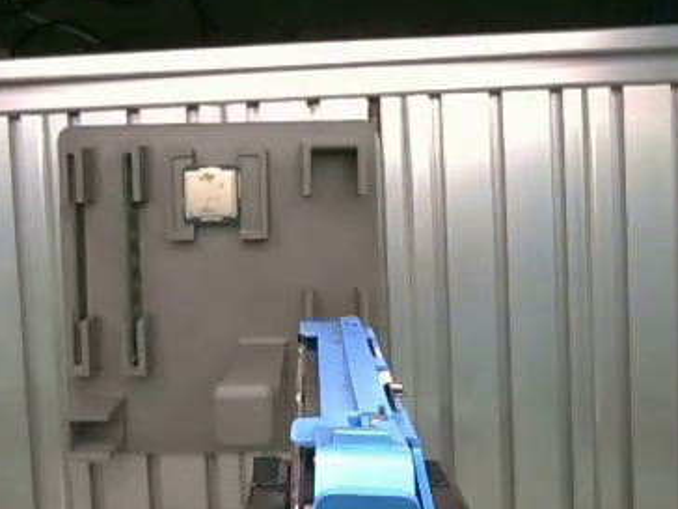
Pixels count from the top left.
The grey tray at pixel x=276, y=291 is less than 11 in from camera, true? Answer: Nope.
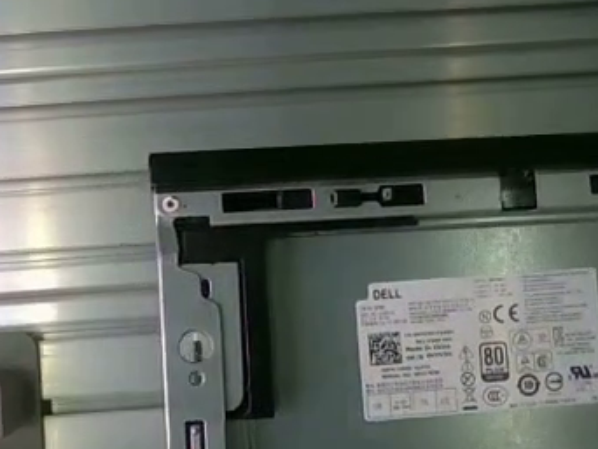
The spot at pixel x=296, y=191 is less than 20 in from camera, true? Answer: Yep.
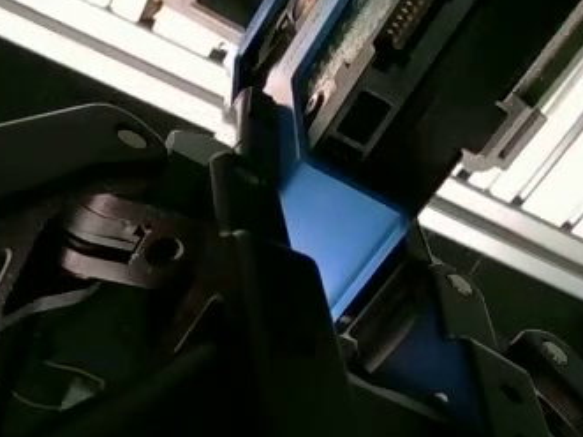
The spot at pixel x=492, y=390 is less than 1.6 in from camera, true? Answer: Nope.
